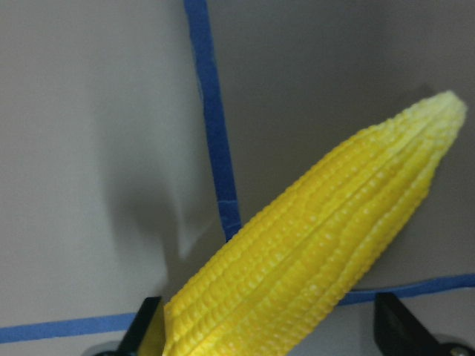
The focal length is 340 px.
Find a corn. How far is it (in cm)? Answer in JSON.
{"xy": [276, 279], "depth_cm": 13.6}
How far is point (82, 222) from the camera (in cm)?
17.7
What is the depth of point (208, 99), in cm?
16.3
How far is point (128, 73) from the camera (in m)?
0.16
